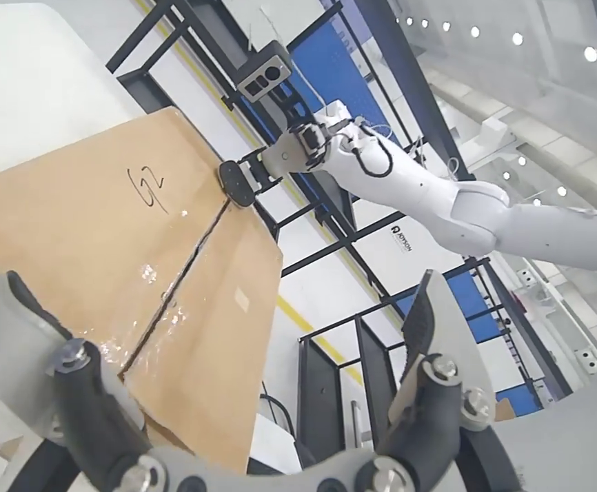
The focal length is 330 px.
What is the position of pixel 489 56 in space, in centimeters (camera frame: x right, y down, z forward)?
(306.2, -303.9, 556.3)

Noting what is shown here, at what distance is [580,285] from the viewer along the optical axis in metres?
4.683

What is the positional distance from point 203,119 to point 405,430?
2.672 metres

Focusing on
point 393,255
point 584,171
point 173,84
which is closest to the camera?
point 173,84

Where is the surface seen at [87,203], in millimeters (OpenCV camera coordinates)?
(-137, -28, 202)

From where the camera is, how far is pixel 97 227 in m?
0.200

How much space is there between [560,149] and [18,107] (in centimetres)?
606.4

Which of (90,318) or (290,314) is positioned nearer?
(90,318)

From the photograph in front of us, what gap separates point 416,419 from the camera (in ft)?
0.234

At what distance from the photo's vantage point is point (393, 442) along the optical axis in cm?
6.7

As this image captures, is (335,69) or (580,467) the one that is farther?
(335,69)

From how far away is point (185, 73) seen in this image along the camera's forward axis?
253.4 cm

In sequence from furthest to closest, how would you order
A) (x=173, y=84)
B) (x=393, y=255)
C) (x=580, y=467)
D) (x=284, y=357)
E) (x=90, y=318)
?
(x=393, y=255) > (x=173, y=84) > (x=284, y=357) > (x=580, y=467) > (x=90, y=318)

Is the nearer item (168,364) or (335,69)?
(168,364)

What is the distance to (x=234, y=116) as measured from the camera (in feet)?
9.707

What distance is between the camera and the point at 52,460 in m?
0.074

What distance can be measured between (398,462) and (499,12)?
6473mm

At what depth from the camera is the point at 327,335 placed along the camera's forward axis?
2.230 m

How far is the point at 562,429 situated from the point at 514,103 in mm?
6138

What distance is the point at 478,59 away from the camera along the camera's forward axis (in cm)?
571.5

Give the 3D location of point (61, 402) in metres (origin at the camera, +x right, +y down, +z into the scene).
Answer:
(-0.051, 0.034, 0.063)

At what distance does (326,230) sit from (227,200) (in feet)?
9.970

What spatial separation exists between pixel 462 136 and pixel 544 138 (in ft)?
3.648
